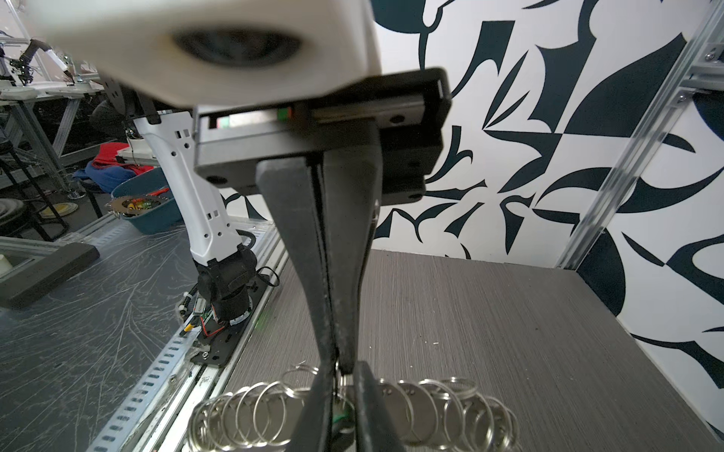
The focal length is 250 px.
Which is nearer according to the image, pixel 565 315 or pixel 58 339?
pixel 58 339

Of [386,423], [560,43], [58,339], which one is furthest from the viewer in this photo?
[560,43]

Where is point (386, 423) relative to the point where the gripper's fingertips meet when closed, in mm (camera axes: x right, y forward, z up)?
(11, -33, 6)

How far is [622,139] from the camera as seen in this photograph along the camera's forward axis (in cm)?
52.9

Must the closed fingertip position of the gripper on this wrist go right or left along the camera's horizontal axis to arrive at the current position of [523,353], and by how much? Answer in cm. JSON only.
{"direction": "right", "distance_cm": 31.4}

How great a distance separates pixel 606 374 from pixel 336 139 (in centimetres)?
60.7

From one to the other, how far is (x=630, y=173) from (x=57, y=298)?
1202 millimetres

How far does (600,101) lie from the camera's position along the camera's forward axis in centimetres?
50.2

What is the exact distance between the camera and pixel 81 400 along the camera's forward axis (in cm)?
36.3

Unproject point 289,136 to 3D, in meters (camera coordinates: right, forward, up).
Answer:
(-0.021, 0.093, 0.032)

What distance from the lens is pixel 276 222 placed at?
3.65 inches

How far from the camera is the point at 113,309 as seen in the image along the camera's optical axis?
489 millimetres

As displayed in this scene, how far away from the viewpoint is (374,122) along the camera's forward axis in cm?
9.5

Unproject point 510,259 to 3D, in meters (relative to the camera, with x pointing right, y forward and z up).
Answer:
(0.463, 0.711, -0.081)

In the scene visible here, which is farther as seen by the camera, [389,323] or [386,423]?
[389,323]

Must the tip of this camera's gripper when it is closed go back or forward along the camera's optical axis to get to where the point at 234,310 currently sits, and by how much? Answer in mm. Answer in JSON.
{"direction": "forward", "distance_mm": 354}

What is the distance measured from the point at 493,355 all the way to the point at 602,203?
448 mm

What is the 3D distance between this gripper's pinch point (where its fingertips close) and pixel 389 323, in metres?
0.420

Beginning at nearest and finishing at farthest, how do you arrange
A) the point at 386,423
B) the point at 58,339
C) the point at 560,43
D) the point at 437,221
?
1. the point at 386,423
2. the point at 58,339
3. the point at 560,43
4. the point at 437,221

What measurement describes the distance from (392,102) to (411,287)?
514 mm

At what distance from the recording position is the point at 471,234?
2.268 ft

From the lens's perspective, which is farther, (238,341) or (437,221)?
(437,221)

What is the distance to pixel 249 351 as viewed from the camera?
0.435 meters

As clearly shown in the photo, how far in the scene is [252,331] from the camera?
0.465 m

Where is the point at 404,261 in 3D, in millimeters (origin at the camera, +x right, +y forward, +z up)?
(146, 635, -77)

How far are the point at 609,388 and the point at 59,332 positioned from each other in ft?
3.054

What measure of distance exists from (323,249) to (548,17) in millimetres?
628
